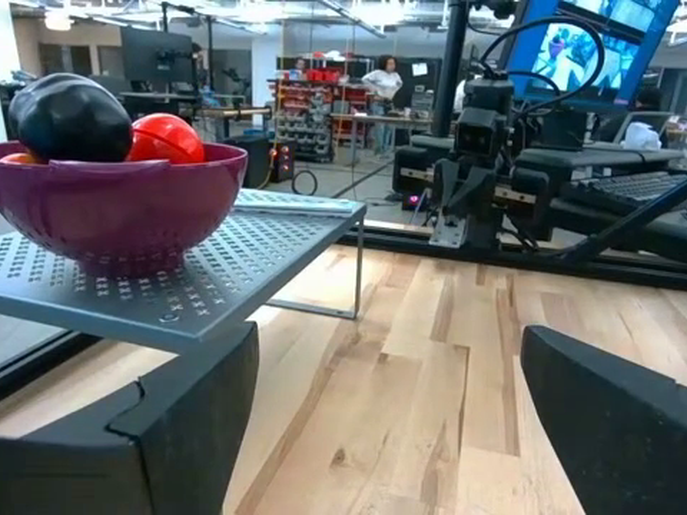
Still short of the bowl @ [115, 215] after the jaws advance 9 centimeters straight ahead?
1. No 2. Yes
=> 2. Yes
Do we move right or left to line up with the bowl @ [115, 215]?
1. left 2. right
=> 1. left
